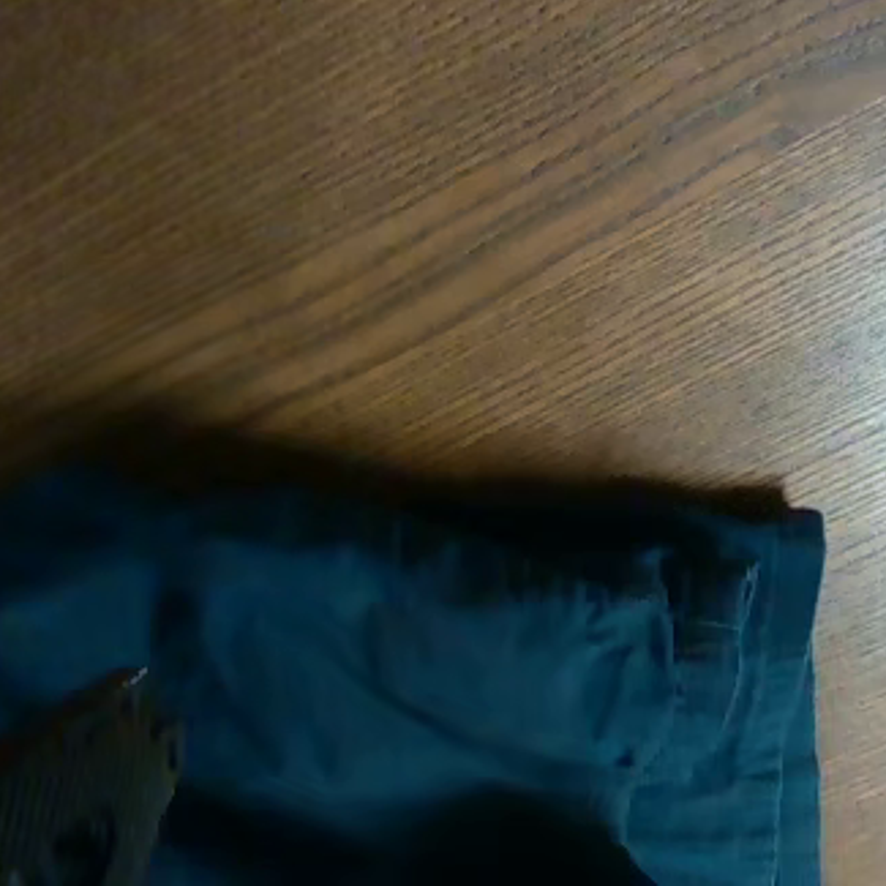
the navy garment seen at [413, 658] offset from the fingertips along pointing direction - 7.2 cm
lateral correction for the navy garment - left
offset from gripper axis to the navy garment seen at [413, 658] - left: 3.5 cm, down: 5.6 cm
